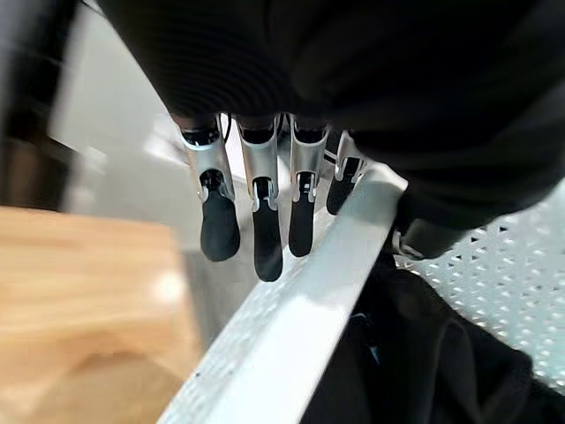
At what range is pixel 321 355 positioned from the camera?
0.079 m

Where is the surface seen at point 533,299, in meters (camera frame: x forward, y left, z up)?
(0.164, -0.145, -0.042)

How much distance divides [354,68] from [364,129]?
0.015m

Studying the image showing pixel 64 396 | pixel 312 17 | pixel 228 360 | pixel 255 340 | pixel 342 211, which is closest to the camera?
pixel 312 17

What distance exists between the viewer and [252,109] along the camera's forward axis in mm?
73

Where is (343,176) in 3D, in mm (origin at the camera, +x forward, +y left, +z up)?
(130, -26, 25)

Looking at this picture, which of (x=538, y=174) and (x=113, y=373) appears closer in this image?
(x=538, y=174)

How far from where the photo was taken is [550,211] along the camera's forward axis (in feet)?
0.474

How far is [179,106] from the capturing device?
75mm

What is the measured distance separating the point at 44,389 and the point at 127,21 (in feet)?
1.018

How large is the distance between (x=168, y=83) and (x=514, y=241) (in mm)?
181

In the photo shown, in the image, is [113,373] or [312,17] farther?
[113,373]

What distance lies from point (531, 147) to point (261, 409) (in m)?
0.082

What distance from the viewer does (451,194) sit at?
69mm

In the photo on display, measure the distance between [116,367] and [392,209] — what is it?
0.308 metres

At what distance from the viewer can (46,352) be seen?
252 mm

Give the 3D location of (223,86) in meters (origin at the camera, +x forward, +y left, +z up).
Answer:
(0.065, 0.015, 0.033)

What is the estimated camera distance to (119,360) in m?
0.281

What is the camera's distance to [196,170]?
0.115 metres

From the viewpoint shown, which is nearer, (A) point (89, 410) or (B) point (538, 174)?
(B) point (538, 174)

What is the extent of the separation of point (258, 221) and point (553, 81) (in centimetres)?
11.1

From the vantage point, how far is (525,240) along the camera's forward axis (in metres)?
0.149

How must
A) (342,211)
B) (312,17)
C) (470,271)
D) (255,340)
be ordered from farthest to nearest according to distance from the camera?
(470,271)
(342,211)
(255,340)
(312,17)
